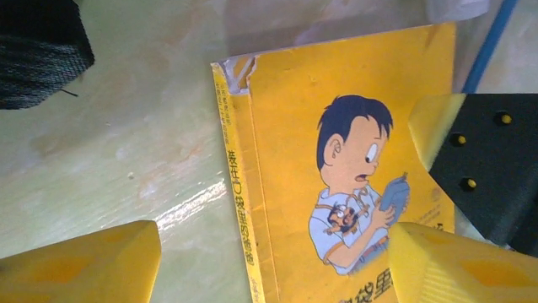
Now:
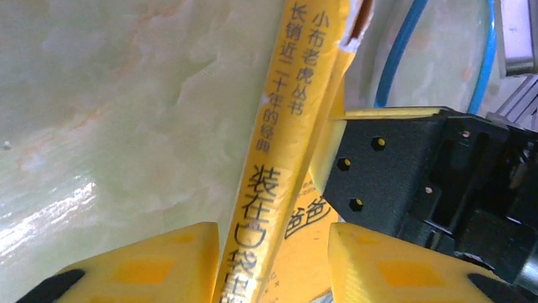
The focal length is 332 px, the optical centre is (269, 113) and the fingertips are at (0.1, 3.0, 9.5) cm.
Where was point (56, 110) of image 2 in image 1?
[168, 147]
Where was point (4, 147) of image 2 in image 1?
[129, 177]
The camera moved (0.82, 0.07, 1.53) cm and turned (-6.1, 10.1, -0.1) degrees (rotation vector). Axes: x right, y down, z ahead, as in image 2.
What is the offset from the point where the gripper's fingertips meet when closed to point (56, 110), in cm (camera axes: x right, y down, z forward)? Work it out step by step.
Match in image 1: (168, 147)
Lens distortion: small
Corrected for the turn = (168, 147) rotated by (6.1, -10.1, 0.1) degrees = (100, 112)
Shift in x = 100 − 56 = 44 px
Pixels from centre = 100 − 269 = -169 px
Depth = (focal length × move right − pixels from centre × move ahead) ÷ shift = (332 × 0.82 − (-169) × 1.53) ÷ 44 = (272.24 − (-258.57)) ÷ 44 = 530.81 ÷ 44 = 12.1 cm
Right of the camera = (x − centre x) × depth ÷ focal length = (56 − 269) × 12.1 ÷ 332 = -7.8 cm
Down from the camera = (y − centre y) × depth ÷ focal length = (110 − 113) × 12.1 ÷ 332 = -0.1 cm
From the fingertips = (right, down, depth) − fingertips = (-7.8, -0.1, 12.1) − (0.1, 3.0, 9.5) = (-7.9, -3.1, 2.6) cm
Between the fingers? no
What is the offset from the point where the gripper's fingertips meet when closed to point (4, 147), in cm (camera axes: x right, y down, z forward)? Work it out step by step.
Match in image 1: (129, 177)
Lens distortion: small
Corrected for the turn = (129, 177) rotated by (6.1, -10.1, 0.1) degrees = (57, 145)
Shift in x = 57 − 4 = 53 px
Pixels from centre = 57 − 269 = -212 px
Depth = (focal length × move right − pixels from centre × move ahead) ÷ shift = (332 × 0.82 − (-212) × 1.53) ÷ 53 = (272.24 − (-324.36)) ÷ 53 = 596.6 ÷ 53 = 11.3 cm
Right of the camera ≈ -9.2 cm
Down from the camera ≈ 1.1 cm
From the fingertips = (right, down, depth) − fingertips = (-9.2, 1.1, 11.3) − (0.1, 3.0, 9.5) = (-9.3, -1.9, 1.8) cm
Between the fingers? no
